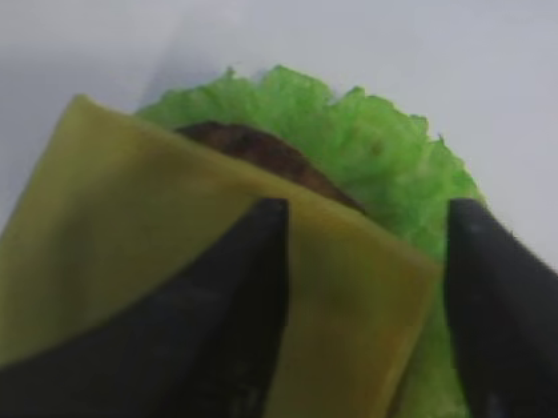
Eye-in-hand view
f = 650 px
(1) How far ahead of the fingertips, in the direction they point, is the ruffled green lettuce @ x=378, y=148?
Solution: 45 millimetres.
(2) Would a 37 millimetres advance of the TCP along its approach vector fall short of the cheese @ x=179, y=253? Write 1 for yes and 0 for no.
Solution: 0
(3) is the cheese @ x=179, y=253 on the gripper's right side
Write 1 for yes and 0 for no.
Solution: 0
